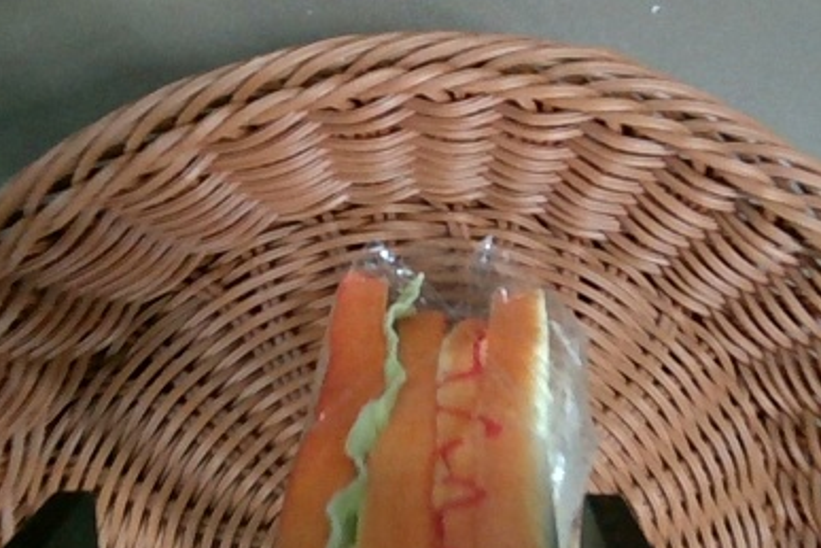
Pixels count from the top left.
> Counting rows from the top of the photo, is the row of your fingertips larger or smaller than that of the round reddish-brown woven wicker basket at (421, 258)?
larger
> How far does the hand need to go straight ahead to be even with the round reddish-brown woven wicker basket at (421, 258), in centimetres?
6.4 cm
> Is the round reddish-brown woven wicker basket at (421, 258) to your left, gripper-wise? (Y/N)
N
